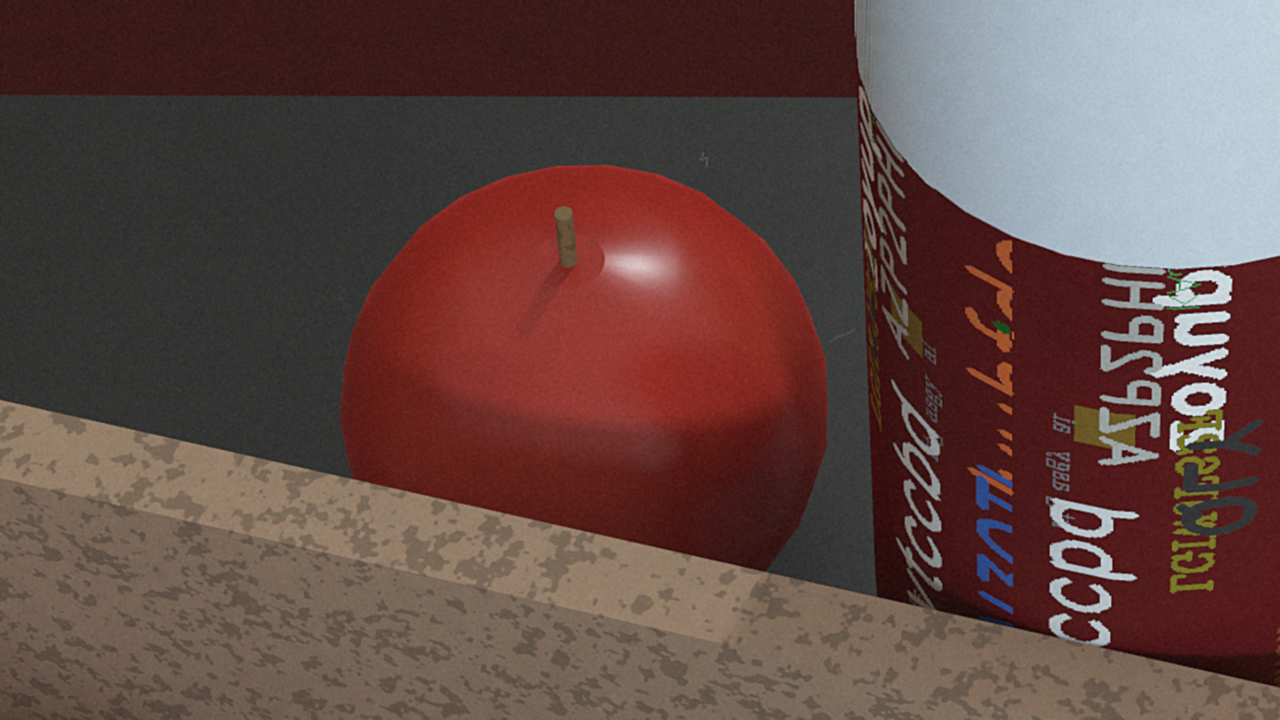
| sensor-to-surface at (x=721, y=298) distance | 67.2 cm. |
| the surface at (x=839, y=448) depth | 73.1 cm. |
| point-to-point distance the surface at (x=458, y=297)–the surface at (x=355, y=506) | 4.9 cm. |
